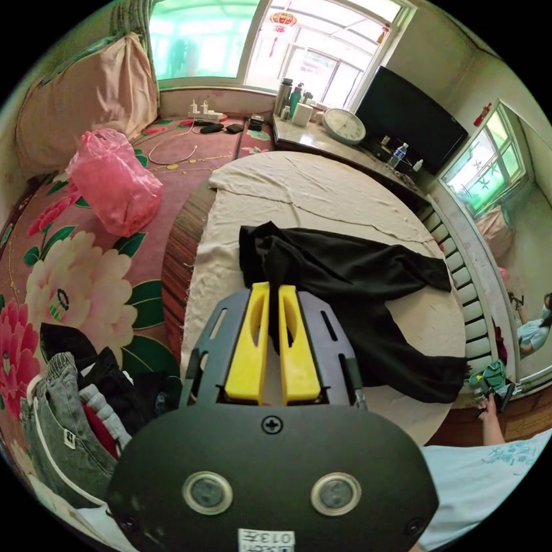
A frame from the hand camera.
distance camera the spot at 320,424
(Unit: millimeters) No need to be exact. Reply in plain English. The distance between the lens and the spot at 320,424 is 43 mm.
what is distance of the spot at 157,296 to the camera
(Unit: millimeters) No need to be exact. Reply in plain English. From where the picture was taken, the spot at 157,296 is about 474 mm away.
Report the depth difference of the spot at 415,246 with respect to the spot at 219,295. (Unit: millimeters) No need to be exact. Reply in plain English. The depth offset of the spot at 415,246 relative to the spot at 219,295 is 402 mm.
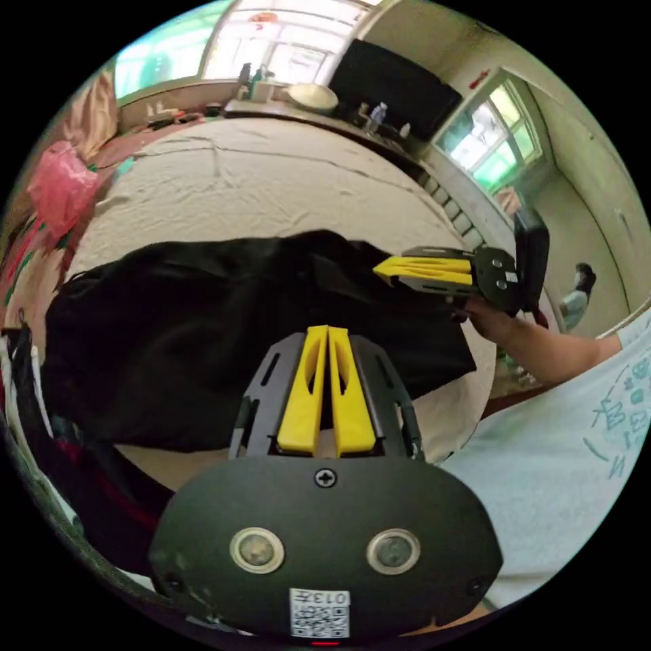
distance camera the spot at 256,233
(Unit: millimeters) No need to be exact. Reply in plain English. The distance between the lens and the spot at 256,233 is 309 mm.
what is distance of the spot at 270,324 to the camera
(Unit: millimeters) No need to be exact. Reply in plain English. From where the picture was taken, the spot at 270,324 is about 246 mm away.
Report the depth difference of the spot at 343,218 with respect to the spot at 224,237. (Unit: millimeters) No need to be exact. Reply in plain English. The depth offset of the spot at 343,218 relative to the spot at 224,237 is 143 mm.
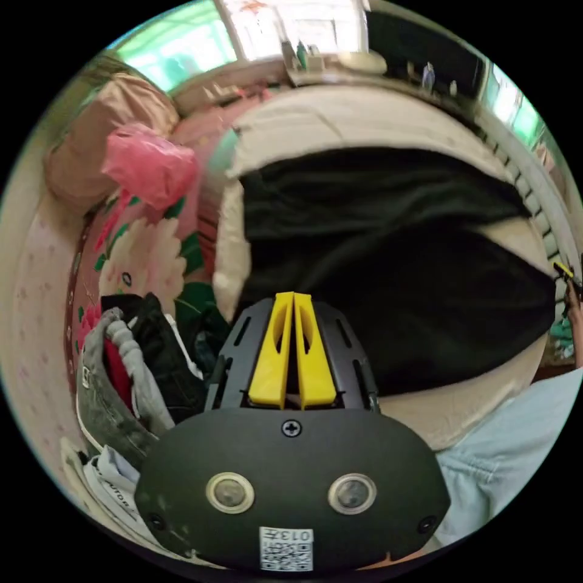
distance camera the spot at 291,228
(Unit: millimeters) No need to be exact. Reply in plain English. The distance between the lens and the spot at 291,228 is 301 mm.
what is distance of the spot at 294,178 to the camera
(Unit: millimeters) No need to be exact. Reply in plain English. From where the picture was taken, the spot at 294,178 is about 326 mm away.
